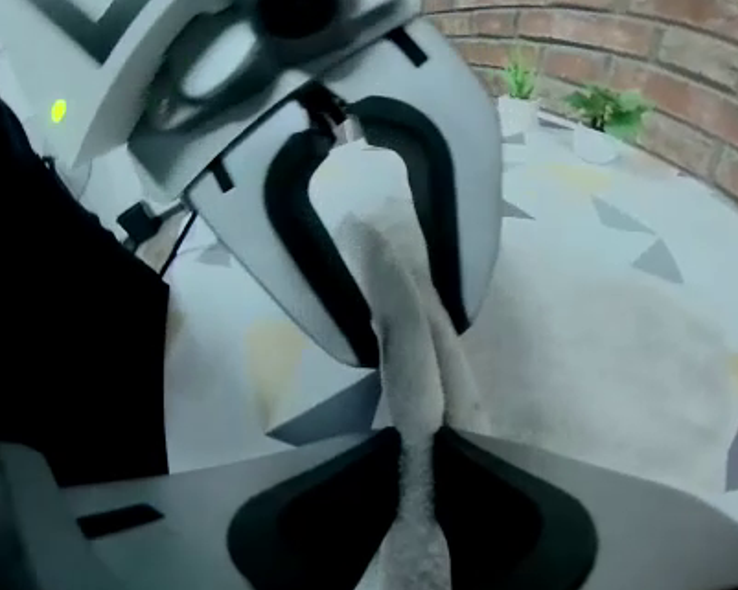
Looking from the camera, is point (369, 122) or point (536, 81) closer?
point (369, 122)

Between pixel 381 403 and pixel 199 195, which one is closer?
pixel 199 195

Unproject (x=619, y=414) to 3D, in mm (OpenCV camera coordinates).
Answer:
(127, 64, 102)

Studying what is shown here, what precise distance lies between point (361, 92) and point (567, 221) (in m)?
0.21

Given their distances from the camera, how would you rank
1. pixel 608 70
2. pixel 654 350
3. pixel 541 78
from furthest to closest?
pixel 541 78
pixel 608 70
pixel 654 350

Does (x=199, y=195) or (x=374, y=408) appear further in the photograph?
(x=374, y=408)

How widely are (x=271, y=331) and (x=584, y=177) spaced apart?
347 mm

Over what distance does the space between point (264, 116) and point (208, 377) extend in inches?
6.77

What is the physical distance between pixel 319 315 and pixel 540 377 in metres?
0.12

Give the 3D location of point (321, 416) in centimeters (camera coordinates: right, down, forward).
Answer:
(-2.8, 6.7, 15.0)

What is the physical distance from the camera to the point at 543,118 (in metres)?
0.37

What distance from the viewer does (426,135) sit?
0.10m

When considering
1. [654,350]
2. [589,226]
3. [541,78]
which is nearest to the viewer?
[654,350]

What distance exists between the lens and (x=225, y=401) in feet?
0.57

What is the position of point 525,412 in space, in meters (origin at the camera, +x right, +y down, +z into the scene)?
(0.078, 0.061, 0.121)

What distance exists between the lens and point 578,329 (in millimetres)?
139

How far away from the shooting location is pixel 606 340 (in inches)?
5.05

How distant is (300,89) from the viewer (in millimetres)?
92

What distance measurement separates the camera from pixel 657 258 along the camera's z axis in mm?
151

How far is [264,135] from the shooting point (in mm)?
99

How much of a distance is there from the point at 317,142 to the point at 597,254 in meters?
0.21

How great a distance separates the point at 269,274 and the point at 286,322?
0.09 meters

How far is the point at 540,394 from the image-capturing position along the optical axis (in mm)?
123
